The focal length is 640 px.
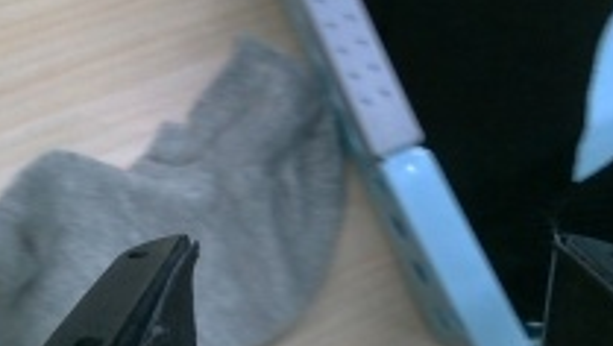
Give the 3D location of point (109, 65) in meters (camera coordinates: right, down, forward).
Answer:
(-0.065, -0.035, 0.215)

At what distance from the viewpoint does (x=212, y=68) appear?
21.9 cm

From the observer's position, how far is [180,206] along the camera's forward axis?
0.198 meters

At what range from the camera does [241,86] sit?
205mm

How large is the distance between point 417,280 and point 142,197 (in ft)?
0.294

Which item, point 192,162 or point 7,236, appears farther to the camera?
point 192,162

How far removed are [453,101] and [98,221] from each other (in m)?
0.120

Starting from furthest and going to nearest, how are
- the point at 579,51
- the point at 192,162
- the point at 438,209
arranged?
the point at 579,51
the point at 192,162
the point at 438,209

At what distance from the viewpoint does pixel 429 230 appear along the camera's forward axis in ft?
0.429

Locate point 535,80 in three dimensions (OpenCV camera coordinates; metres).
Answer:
(0.079, -0.031, 0.224)

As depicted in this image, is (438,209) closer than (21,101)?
Yes

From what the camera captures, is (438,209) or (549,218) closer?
(438,209)

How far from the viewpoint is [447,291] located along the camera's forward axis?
0.128 metres

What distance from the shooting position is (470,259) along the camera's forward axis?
0.130 m

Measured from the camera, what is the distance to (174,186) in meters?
0.200

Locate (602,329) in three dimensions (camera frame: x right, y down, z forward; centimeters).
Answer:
(4.0, 2.1, 8.3)

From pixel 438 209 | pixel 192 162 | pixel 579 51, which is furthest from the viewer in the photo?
pixel 579 51

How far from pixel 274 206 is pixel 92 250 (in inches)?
2.23

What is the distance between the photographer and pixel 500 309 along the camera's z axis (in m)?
0.129

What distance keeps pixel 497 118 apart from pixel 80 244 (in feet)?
0.462

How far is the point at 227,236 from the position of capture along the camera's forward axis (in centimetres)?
19.9

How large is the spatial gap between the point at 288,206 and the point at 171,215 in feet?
0.121

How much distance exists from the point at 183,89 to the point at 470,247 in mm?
122
